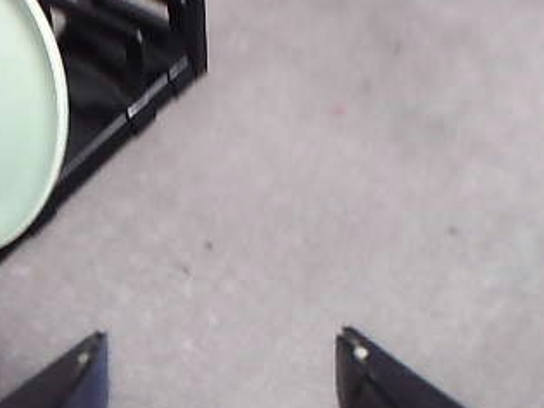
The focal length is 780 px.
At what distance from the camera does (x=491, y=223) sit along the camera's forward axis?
1.768ft

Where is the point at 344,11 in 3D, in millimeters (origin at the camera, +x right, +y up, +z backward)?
(62, 165, -675)

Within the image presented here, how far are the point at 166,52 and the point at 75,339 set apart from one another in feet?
0.775

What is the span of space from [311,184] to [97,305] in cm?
17.2

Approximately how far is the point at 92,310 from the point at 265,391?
0.398 feet

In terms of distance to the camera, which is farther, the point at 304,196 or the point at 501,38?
the point at 501,38

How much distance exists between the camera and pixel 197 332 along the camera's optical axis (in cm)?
48.1

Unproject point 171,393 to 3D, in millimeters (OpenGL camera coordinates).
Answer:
(-59, -111, -456)

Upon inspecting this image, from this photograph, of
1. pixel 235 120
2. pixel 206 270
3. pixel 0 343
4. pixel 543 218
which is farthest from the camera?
pixel 235 120

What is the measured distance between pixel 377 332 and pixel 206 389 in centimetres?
11.0

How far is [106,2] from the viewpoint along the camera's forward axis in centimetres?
61.9

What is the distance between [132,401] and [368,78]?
0.316 metres

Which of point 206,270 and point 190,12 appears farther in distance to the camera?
point 190,12

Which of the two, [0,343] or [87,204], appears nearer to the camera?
[0,343]

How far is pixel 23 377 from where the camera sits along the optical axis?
1.507 feet

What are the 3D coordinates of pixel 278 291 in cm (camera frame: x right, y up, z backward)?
(0.4, -5.6, -50.0)

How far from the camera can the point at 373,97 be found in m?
0.611

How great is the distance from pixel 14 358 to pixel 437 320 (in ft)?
0.852

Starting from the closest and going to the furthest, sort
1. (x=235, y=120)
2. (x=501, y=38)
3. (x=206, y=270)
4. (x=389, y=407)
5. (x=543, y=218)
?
(x=389, y=407)
(x=206, y=270)
(x=543, y=218)
(x=235, y=120)
(x=501, y=38)

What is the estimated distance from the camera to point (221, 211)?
1.768ft

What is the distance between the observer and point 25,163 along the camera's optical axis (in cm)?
47.6

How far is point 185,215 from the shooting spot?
1.760 feet

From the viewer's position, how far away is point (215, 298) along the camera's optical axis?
1.629ft
